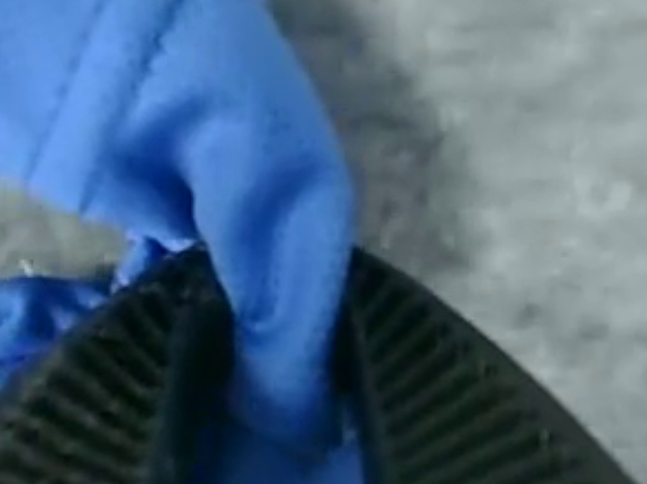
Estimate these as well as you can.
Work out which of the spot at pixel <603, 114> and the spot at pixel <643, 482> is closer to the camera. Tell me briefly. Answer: Closer: the spot at pixel <603, 114>
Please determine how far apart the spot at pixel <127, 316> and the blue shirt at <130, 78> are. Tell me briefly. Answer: About 0.027 m.
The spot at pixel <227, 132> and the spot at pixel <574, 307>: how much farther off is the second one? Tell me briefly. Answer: 0.024 m farther.
